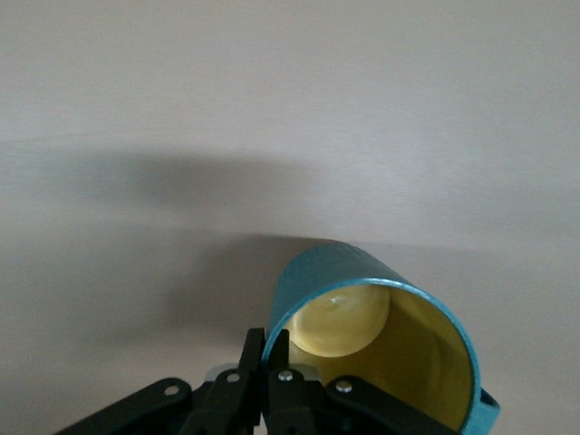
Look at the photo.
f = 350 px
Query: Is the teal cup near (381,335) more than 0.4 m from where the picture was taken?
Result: no
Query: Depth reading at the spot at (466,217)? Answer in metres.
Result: 0.227
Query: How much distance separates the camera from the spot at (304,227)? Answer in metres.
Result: 0.226
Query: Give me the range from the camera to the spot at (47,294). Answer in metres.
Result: 0.227
